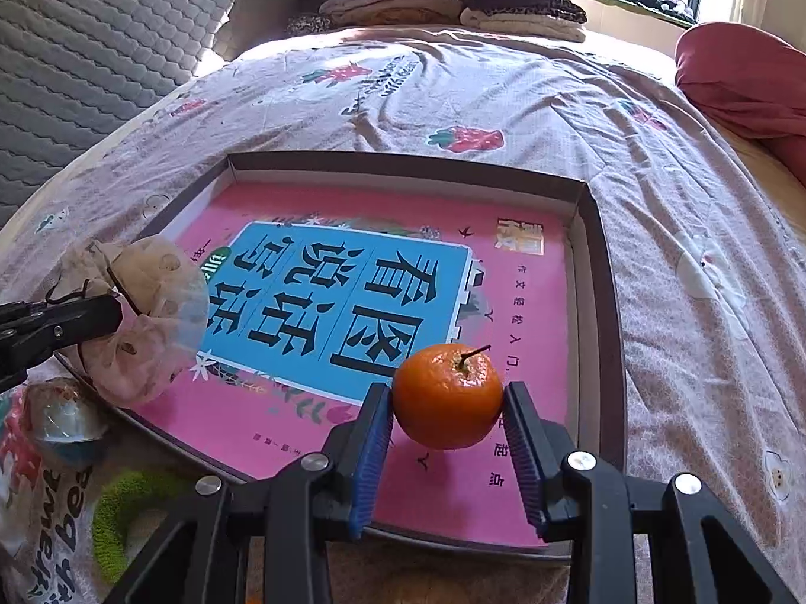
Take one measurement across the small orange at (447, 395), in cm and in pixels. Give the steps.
Actual size ~ 3.5 cm
Edges: (447, 344), (447, 449)
Apparent size = 449 - 344 = 105 px
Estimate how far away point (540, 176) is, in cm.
23.6
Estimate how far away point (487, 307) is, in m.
0.190
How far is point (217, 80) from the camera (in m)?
0.511
